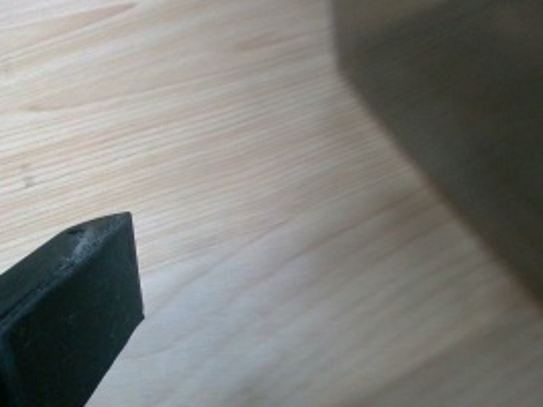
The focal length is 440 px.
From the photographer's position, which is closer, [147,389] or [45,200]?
[147,389]

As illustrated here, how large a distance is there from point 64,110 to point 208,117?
0.201 feet

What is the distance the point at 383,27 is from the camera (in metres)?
0.20

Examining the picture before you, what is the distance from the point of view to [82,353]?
0.237 feet

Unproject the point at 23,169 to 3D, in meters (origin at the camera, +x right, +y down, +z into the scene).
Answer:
(-0.094, -0.013, 0.178)

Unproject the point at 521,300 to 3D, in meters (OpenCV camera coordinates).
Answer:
(0.079, 0.030, 0.131)

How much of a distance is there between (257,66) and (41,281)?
152mm

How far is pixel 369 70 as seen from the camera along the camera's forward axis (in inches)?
7.53

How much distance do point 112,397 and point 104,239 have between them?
0.239 ft

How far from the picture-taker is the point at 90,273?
7.5cm

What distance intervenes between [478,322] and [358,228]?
0.159 feet

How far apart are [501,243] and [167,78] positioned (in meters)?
0.15

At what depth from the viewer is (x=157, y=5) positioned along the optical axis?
8.95 inches

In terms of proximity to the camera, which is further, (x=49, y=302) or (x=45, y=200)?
(x=45, y=200)

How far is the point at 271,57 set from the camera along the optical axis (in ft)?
0.66

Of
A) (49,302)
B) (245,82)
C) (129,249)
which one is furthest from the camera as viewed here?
(245,82)

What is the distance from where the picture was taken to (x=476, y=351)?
0.12m

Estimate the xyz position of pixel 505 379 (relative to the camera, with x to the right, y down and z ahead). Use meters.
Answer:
(0.068, 0.051, 0.120)

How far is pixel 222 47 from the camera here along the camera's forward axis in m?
0.21

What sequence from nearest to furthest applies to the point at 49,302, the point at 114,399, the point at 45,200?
1. the point at 49,302
2. the point at 114,399
3. the point at 45,200

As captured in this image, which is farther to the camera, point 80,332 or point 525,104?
point 525,104

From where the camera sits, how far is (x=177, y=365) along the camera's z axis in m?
0.13

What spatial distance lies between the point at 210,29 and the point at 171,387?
160mm
